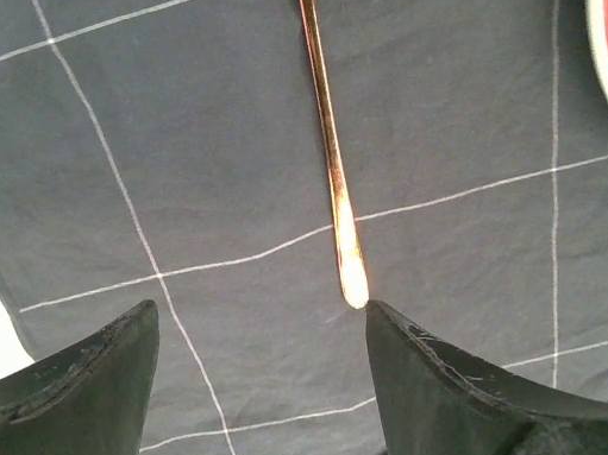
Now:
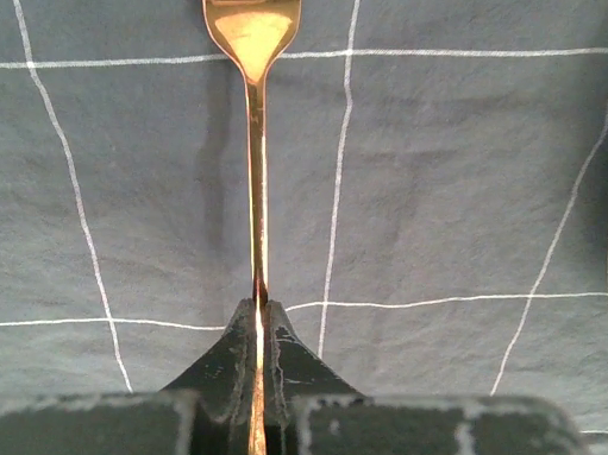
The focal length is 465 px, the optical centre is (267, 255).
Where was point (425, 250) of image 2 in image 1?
[427, 141]
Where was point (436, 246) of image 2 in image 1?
[436, 135]
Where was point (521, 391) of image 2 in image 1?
[587, 282]
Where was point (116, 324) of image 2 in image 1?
[165, 279]
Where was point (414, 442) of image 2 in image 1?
on the gripper
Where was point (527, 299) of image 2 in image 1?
[552, 174]
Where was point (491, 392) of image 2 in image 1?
[554, 290]
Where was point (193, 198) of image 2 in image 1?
[202, 135]
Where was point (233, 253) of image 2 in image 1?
[249, 181]
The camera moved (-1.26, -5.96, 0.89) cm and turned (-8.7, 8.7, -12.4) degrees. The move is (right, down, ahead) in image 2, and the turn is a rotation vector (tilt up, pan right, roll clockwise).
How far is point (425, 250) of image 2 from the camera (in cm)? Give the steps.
Match in image 1: (427, 141)
Lens distortion: small
Without the rotation = (427, 141) rotated by (8.7, -8.7, 12.4) degrees = (385, 100)
Shift in y = 100 - 250 = -150 px
Pixels from centre = 100 - 255 = -155 px
Depth = (focal length · move down - pixels from centre · move ahead) / shift = (465 · (-5.96) - (-155) · 0.89) / (-150) = (-2771.4 - (-137.95)) / (-150) = -2633.45 / (-150) = 17.6 cm
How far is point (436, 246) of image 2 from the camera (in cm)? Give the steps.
Match in image 1: (436, 135)
Lens distortion: small
Without the rotation = (436, 135) rotated by (8.7, -8.7, 12.4) degrees = (395, 97)
Shift in y = 97 - 246 = -149 px
Pixels from centre = 97 - 255 = -158 px
Depth = (focal length · move down - pixels from centre · move ahead) / shift = (465 · (-5.96) - (-158) · 0.89) / (-149) = (-2771.4 - (-140.62)) / (-149) = -2630.78 / (-149) = 17.7 cm
